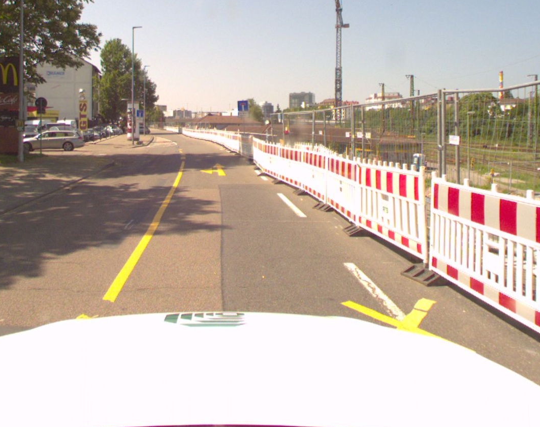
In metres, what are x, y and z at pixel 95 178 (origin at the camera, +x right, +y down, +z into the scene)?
(-5.83, -1.10, 15.75)

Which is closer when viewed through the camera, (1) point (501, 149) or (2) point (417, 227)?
(1) point (501, 149)

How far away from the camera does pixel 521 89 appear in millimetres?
4564

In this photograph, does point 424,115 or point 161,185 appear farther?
point 161,185

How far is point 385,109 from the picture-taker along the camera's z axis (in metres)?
7.72

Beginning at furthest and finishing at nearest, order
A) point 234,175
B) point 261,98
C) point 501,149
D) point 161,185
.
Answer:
1. point 261,98
2. point 234,175
3. point 161,185
4. point 501,149

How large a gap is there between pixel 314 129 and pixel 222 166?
23.8ft

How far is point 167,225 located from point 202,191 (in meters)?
4.35

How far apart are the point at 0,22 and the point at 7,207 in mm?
14743

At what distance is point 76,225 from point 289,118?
9.24m

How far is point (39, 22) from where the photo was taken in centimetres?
1964

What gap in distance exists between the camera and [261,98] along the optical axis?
27.4 metres

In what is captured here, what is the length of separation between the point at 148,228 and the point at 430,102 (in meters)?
4.33

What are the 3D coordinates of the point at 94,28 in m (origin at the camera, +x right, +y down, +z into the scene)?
(-9.06, -9.25, 23.24)

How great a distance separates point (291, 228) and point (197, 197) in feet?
12.1

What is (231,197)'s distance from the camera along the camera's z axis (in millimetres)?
11134

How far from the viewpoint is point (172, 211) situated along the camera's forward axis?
9013 mm

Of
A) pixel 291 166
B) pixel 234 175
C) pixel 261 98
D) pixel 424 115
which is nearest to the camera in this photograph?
pixel 424 115

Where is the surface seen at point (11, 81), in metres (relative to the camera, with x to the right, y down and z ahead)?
(-11.27, -5.55, 19.53)

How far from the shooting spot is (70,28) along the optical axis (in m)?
20.3

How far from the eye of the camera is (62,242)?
263 inches

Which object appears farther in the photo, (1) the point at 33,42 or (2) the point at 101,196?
(1) the point at 33,42

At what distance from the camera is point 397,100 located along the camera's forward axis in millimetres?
7225
